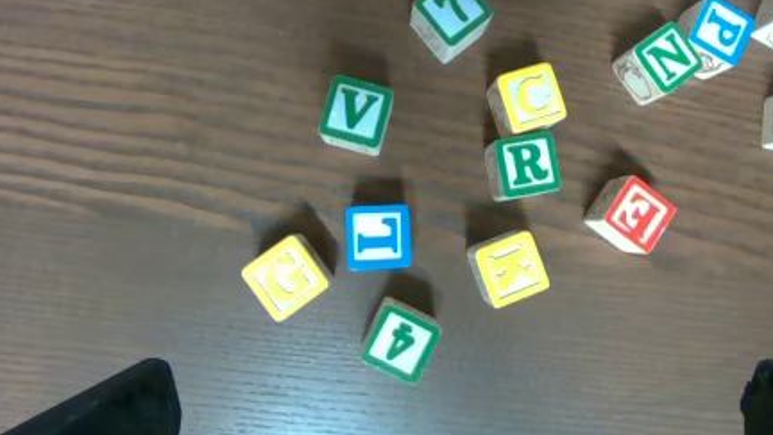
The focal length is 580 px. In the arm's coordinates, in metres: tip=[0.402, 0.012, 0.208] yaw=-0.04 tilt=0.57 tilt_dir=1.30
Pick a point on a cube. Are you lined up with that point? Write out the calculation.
Cube: at (285, 274)
Going straight down, the gripper lands at: (397, 297)
Error right in the image ≈ -0.052 m
Error up in the image ≈ 0.011 m
Image right, in the arm's axes = (cos(yaw), sin(yaw)) = (cos(-0.04), sin(-0.04)) = (0.999, -0.040)
Image up, in the arm's axes = (-sin(yaw), cos(yaw)) = (0.040, 0.999)
Move = error right × image right + error up × image up = -0.052 × (0.999, -0.040) + 0.011 × (0.040, 0.999) = (-0.052, 0.013) m
New position = tip + move = (0.402, 0.012) + (-0.052, 0.013) = (0.350, 0.025) m
Distance to move = √((-0.052)² + 0.013²) = 0.054 m
Lined up (within 0.02 m)? 0.054 ≥ 0.02, so no
